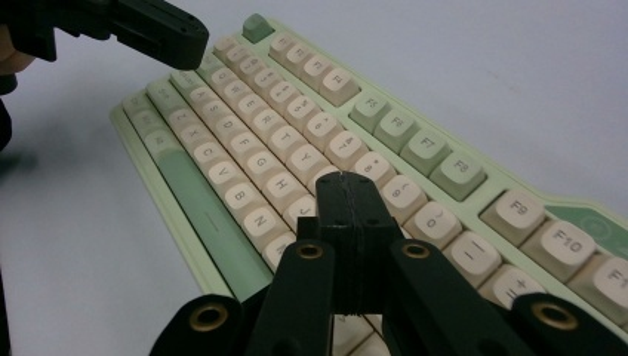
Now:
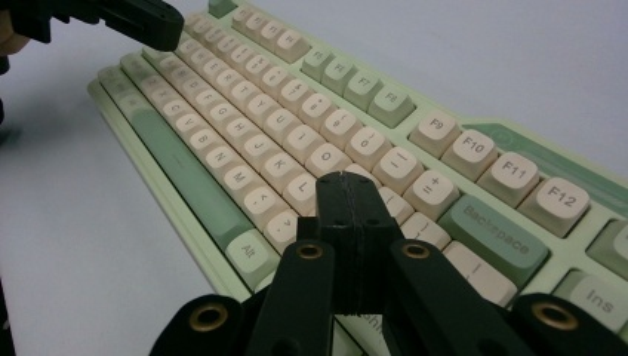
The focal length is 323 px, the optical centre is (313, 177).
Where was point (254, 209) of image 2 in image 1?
hidden
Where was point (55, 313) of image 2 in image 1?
out of view
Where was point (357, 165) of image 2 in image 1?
hidden
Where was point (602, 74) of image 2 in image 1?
out of view
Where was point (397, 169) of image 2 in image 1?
[474, 262]
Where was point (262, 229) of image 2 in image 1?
hidden
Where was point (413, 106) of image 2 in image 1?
[485, 176]
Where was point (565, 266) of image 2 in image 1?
out of view
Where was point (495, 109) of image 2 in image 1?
[566, 172]
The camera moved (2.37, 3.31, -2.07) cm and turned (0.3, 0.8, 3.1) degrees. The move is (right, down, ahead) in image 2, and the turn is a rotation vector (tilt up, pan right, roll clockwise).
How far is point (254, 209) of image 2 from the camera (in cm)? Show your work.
Match in image 1: hidden, so can't triangulate
Depth ≈ 14.8 cm
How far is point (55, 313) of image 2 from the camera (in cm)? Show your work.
Match in image 1: out of view, so can't triangulate
Depth ≈ 16.4 cm
